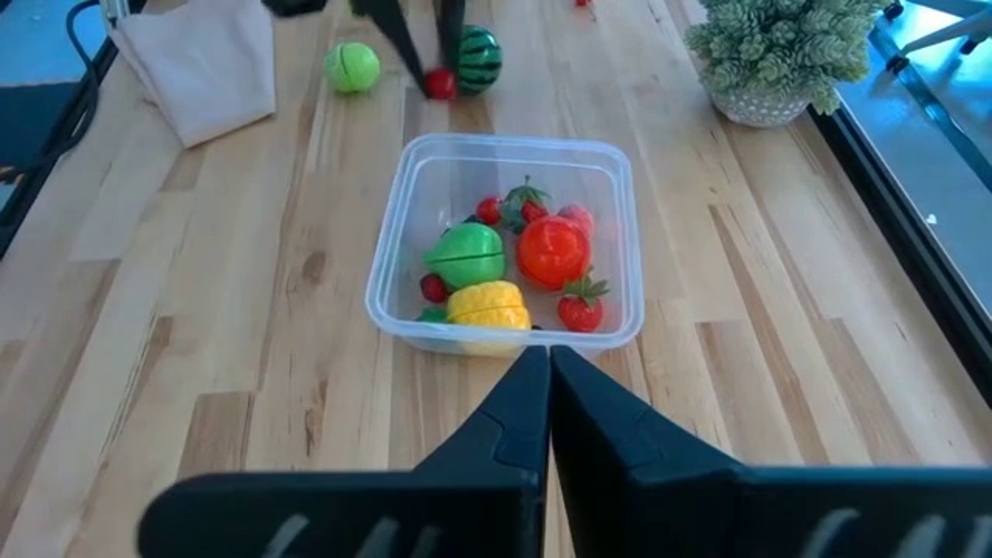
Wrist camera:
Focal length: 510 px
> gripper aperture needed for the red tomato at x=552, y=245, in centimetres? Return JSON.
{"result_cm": 5.3}
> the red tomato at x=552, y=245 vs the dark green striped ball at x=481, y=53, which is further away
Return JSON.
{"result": "dark green striped ball"}
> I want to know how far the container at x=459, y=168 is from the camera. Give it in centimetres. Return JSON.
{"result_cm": 39.9}
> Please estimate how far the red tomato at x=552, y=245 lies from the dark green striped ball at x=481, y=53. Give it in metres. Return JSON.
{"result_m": 0.228}
